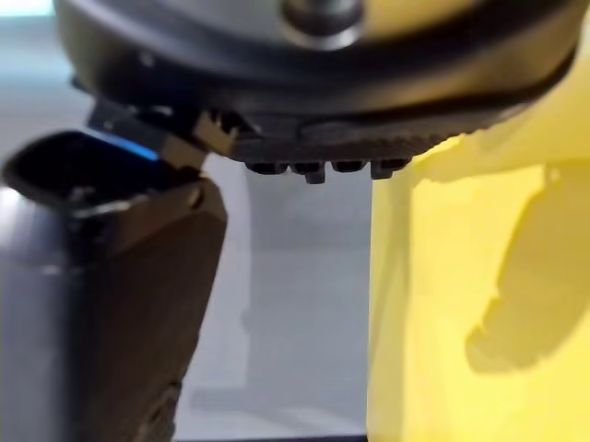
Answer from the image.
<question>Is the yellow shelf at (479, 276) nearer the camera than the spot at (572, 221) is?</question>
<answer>no</answer>
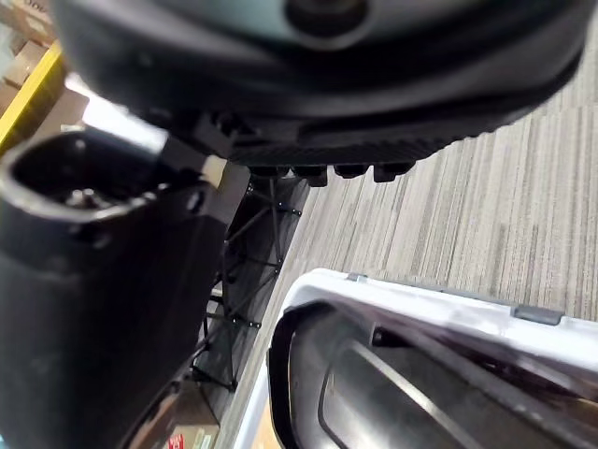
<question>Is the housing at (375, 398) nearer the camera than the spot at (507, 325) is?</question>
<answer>no</answer>
